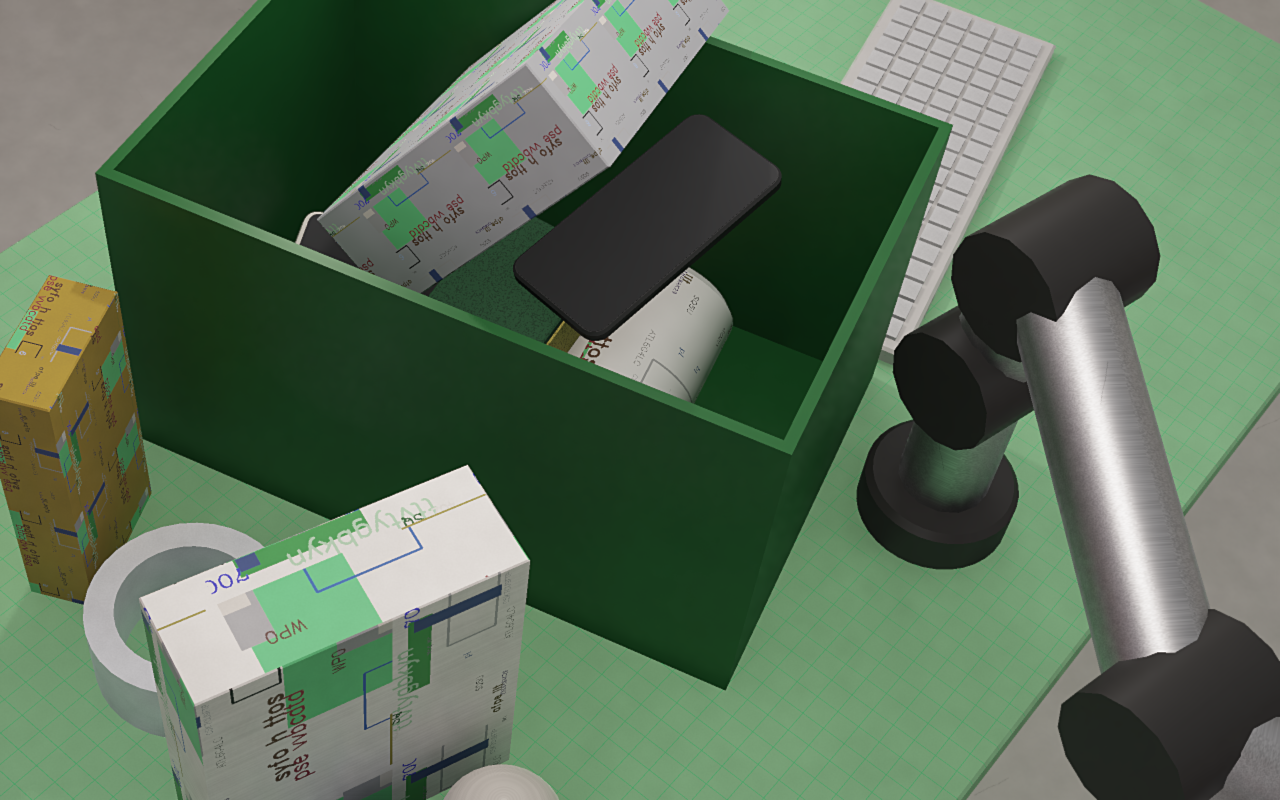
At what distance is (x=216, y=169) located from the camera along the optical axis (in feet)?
3.428

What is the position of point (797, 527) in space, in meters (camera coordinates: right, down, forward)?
(0.092, 0.074, 1.076)

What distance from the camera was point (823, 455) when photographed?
105.3 cm

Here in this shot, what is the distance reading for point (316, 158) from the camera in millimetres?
1174

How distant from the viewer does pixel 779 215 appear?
3.664 ft

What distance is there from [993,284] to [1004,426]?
109mm

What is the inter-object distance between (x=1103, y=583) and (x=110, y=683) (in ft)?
1.662

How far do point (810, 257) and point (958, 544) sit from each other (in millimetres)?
198

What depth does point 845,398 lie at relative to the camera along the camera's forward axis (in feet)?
3.428

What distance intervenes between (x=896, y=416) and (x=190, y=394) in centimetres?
43.8

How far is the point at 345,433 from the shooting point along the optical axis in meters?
1.007

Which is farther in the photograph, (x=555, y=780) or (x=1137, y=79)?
(x=1137, y=79)

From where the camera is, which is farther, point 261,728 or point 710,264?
point 710,264

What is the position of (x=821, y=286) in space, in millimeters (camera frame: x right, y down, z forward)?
(113, -71, 1145)

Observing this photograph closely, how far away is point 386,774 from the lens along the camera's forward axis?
926mm

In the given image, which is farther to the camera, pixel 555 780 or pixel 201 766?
pixel 555 780

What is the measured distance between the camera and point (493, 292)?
100.7 centimetres
